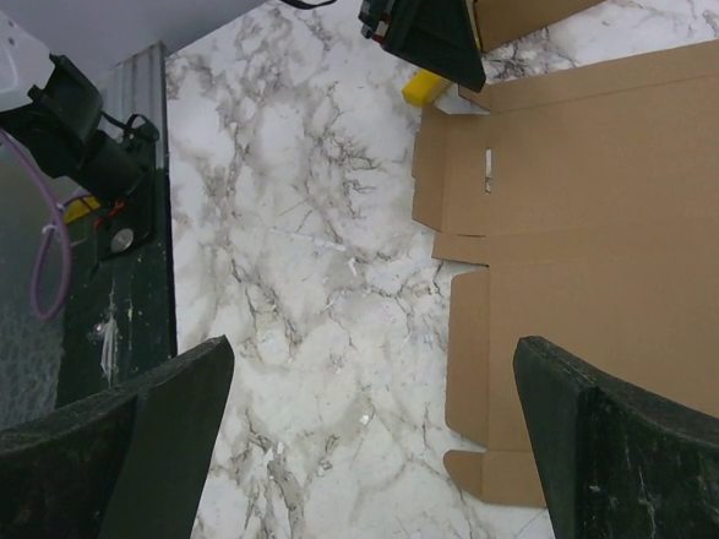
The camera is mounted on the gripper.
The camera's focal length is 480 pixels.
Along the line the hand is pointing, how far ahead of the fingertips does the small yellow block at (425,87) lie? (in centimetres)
35.5 cm along the approach axis.
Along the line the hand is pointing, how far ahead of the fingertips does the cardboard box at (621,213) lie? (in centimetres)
17.8 cm along the approach axis.
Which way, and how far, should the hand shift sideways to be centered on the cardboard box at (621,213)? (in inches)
Best guess: 6.9 in right.
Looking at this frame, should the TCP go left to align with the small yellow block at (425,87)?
no
